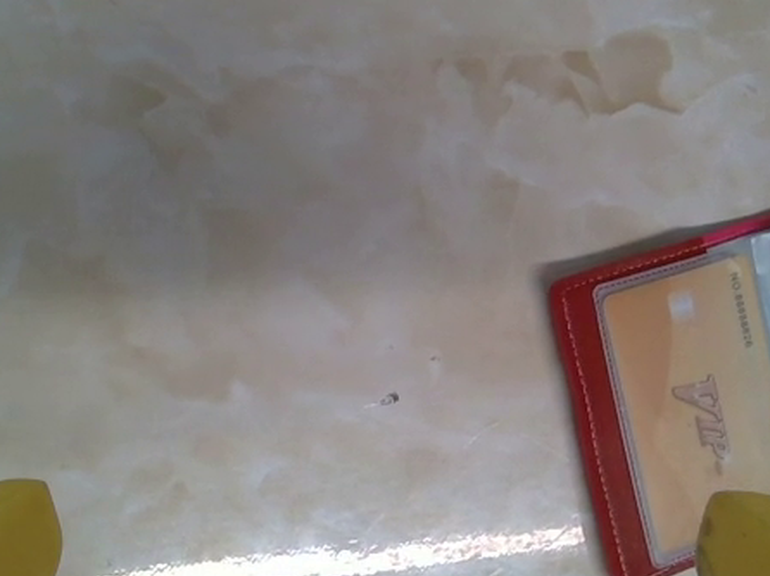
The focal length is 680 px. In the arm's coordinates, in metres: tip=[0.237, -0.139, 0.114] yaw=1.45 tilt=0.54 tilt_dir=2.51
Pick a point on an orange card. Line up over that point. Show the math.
Orange card: at (698, 414)
Spot straight below the gripper: (276, 398)
Offset right in the picture ≈ 0.134 m
Offset up in the picture ≈ -0.009 m
Picture right, in the arm's axes = (cos(yaw), sin(yaw)) = (cos(1.45), sin(1.45)) = (0.121, 0.993)
Picture up, in the arm's axes = (-sin(yaw), cos(yaw)) = (-0.993, 0.121)
Move = offset right · picture right + offset up · picture up = 0.134 · (0.121, 0.993) + (-0.009) · (-0.993, 0.121) = (0.025, 0.132) m
New position = tip + move = (0.237, -0.139) + (0.025, 0.132) = (0.262, -0.007) m
Distance to move = √(0.025² + 0.132²) = 0.134 m
Lined up to begin with (within 0.02 m)? 0.134 ≥ 0.02, so no
